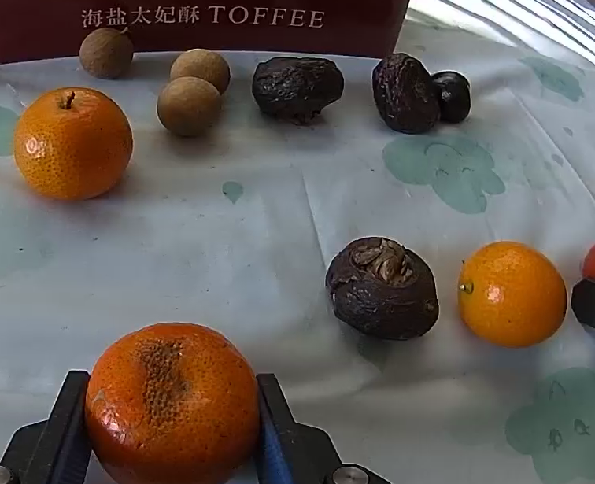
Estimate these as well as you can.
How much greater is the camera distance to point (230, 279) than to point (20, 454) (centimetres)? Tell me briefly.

Something like 7.8 centimeters.

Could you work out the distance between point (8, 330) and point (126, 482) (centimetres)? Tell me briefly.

Best guess: 6.3 centimeters.

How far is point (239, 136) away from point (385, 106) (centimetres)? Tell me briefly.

Just about 6.9 centimeters.

